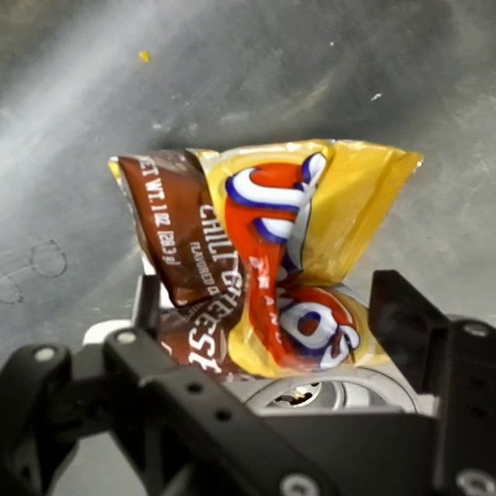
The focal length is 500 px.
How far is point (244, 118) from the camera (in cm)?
19.6
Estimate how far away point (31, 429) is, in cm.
9.4
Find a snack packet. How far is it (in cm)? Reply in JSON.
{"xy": [260, 215], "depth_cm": 15.8}
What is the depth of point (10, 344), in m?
0.231
